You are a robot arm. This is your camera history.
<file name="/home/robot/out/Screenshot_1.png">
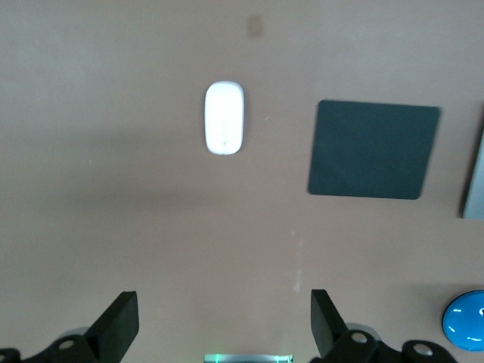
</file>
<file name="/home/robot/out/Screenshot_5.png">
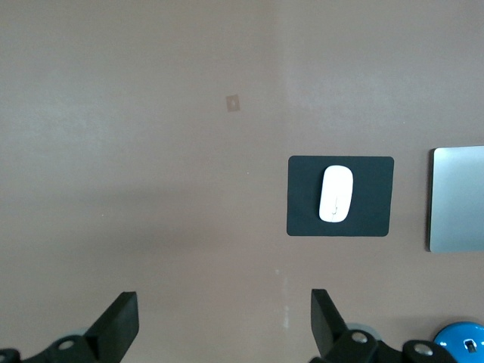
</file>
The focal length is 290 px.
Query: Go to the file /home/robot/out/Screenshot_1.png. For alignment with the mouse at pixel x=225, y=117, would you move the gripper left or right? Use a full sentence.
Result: Compared with the jaws, the mouse at pixel x=225, y=117 is off to the left.
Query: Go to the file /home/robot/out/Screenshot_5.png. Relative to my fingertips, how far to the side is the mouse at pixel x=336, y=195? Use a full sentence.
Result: In the left-right direction, the mouse at pixel x=336, y=195 is displaced from the claw by 187 mm to the right.
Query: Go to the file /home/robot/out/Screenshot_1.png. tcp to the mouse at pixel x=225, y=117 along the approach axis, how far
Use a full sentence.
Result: Depth-wise, along the approach, the mouse at pixel x=225, y=117 lies in front of the fingers by 317 mm.
